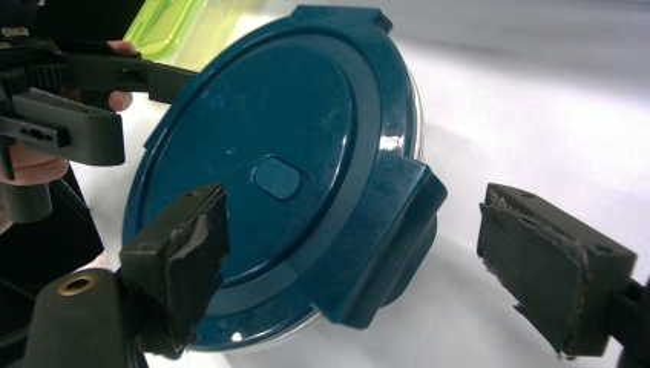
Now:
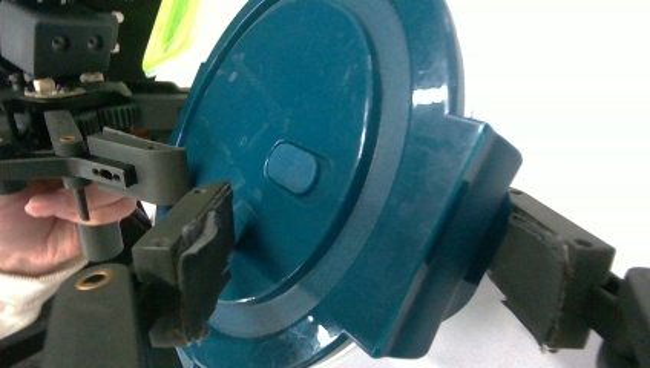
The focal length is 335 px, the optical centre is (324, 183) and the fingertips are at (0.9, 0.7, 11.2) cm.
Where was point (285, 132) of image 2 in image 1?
[274, 149]
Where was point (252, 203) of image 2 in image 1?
[237, 202]
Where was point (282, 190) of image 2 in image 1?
[267, 195]
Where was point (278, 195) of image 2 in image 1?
[262, 198]
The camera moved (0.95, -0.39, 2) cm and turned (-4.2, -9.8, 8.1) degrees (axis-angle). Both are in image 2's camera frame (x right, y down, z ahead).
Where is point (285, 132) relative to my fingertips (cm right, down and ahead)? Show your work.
Same point in image 1: (274, 149)
Lens distortion: small
Without the rotation = (274, 149) rotated by (4.2, 9.8, -8.1) degrees = (325, 128)
Shift in x = 325 - 285 = 40 px
Pixels from centre = 325 - 324 = 1 px
Depth = (focal length × move right - pixels from centre × move ahead) / shift = (335 × 0.95 - 1 × 2) / 40 = (318.25 - 2) / 40 = 316.25 / 40 = 7.9 cm
Right of the camera = (x - centre x) × depth / focal length = (285 - 324) × 7.9 / 335 = -0.9 cm
Down from the camera = (y - centre y) × depth / focal length = (132 - 183) × 7.9 / 335 = -1.2 cm
Offset = (right, down, depth) - fingertips = (-0.9, -1.2, 7.9) - (0.9, 0.7, 11.2) = (-1.8, -1.9, -3.3) cm
Between the fingers? no
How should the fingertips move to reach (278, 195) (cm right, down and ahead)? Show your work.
Same point in image 1: (262, 198)
Lens distortion: small
Without the rotation = (262, 198) rotated by (4.2, 9.8, -8.1) degrees = (321, 178)
Shift in x = 321 - 278 = 43 px
Pixels from centre = 321 - 324 = -3 px
Depth = (focal length × move right - pixels from centre × move ahead) / shift = (335 × 0.95 - (-3) × 2) / 43 = (318.25 - (-6)) / 43 = 324.25 / 43 = 7.5 cm
Right of the camera = (x - centre x) × depth / focal length = (278 - 324) × 7.5 / 335 = -1.0 cm
Down from the camera = (y - centre y) × depth / focal length = (195 - 183) × 7.5 / 335 = 0.3 cm
Offset = (right, down, depth) - fingertips = (-1.0, 0.3, 7.5) - (0.9, 0.7, 11.2) = (-1.9, -0.4, -3.7) cm
Between the fingers? maybe
